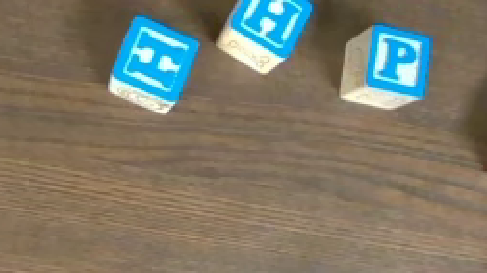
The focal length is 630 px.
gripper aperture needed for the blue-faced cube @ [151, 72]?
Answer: 30 millimeters
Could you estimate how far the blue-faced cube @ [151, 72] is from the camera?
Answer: 268 millimeters
